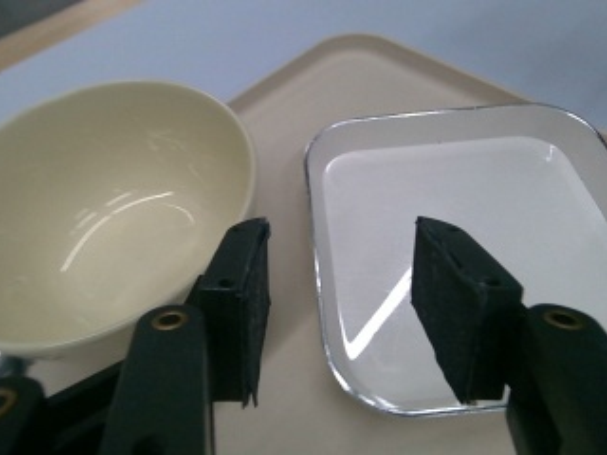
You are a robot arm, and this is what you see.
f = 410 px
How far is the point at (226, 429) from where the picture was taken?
0.159 m
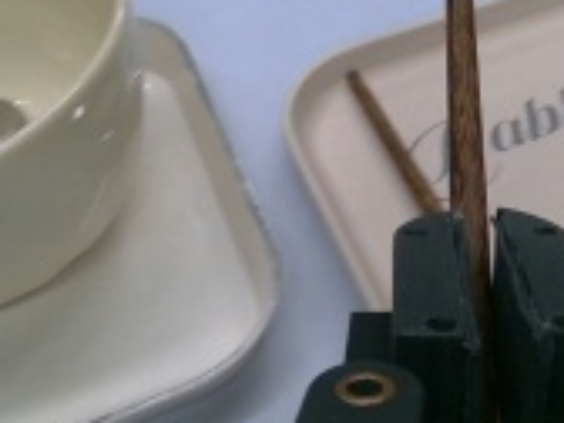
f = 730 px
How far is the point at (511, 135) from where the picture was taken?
0.222 m
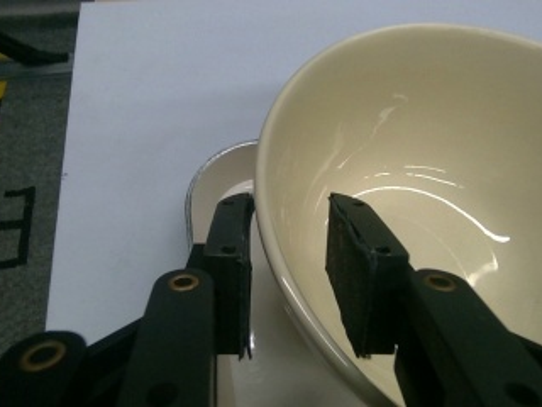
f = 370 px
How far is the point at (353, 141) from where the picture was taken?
0.135 m
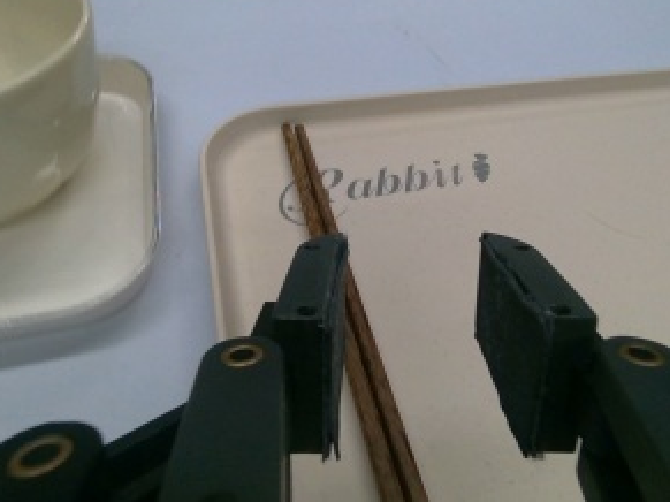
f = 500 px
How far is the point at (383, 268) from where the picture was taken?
0.194 m
